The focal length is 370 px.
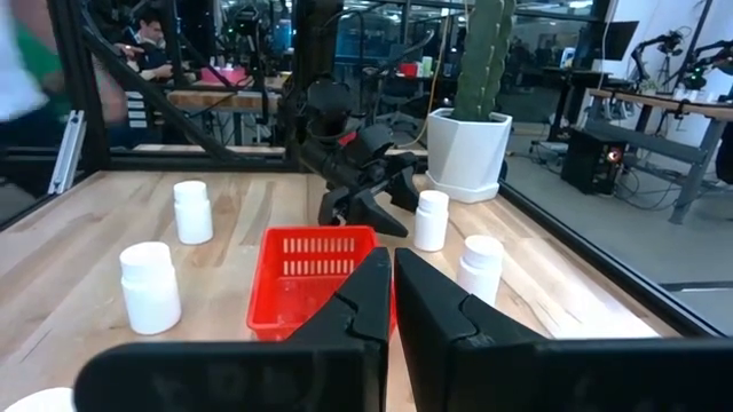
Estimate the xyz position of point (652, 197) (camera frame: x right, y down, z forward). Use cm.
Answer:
(250.4, -6.3, 321.1)

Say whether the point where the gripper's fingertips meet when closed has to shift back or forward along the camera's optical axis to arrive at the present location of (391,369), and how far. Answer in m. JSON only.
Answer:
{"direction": "forward", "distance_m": 0.188}

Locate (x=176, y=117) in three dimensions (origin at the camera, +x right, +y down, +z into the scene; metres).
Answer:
(-0.331, -0.155, 0.656)

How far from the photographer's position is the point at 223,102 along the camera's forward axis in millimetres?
1639

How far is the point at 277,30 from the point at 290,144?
1152 mm

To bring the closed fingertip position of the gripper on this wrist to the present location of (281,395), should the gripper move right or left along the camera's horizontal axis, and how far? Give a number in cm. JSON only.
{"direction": "left", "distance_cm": 1.8}

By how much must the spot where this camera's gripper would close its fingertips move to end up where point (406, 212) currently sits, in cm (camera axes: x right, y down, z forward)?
(5.5, -0.7, 48.0)

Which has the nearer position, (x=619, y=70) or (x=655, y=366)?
(x=655, y=366)

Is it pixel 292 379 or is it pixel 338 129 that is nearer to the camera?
pixel 292 379

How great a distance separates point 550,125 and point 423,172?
4.543 meters

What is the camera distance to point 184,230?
448 mm

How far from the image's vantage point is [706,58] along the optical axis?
10.862 ft

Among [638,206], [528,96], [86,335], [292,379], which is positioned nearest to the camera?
[292,379]

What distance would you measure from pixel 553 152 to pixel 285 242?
4.357m

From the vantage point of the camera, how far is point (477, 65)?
58.8 cm

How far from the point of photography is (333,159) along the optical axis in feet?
1.679

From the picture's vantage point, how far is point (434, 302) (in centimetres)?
7.3

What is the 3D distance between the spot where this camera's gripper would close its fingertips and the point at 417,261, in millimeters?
16

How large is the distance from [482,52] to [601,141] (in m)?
3.206

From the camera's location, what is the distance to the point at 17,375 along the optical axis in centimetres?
26.9

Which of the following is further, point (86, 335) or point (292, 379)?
point (86, 335)

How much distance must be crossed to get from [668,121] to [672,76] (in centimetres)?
64.8

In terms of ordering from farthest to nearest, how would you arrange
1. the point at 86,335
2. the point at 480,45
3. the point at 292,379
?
the point at 480,45 > the point at 86,335 > the point at 292,379

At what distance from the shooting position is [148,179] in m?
0.649

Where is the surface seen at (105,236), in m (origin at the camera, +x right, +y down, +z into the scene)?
(-0.319, 0.039, 0.457)

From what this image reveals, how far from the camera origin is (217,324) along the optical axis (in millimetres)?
332

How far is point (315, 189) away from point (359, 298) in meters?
0.589
